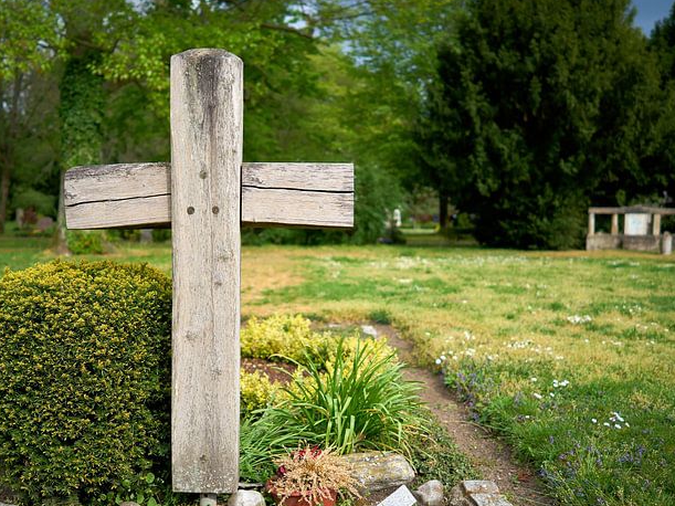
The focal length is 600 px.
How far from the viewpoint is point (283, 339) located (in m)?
5.28

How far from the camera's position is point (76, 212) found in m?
3.19

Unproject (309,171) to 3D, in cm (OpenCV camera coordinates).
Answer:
(-15, -44, 322)

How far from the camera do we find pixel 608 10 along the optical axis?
64.5 feet

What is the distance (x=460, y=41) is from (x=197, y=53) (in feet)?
62.5

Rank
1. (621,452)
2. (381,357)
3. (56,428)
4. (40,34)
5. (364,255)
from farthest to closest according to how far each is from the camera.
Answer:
(364,255) > (40,34) > (381,357) > (621,452) > (56,428)

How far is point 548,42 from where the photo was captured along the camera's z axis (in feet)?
61.0

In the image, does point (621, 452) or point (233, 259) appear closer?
point (233, 259)

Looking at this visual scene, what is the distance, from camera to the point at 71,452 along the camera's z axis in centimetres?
301

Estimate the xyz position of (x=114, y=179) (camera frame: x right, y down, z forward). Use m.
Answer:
(-1.22, -0.40, 3.19)

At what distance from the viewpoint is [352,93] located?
2701cm

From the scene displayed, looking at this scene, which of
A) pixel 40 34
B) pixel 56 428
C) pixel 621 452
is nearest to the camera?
pixel 56 428

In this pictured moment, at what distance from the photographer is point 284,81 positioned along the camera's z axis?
21174mm

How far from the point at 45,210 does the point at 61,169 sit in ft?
66.3

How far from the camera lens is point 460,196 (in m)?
20.4

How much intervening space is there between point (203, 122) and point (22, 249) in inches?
682

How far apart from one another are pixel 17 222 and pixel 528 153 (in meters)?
36.5

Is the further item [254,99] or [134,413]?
[254,99]

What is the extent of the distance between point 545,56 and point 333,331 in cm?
1463

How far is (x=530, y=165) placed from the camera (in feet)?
63.2

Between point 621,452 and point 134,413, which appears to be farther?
point 621,452

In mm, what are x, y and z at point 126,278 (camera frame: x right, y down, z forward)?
(-1187, 146, 3274)

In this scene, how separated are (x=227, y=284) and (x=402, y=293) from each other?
280 inches
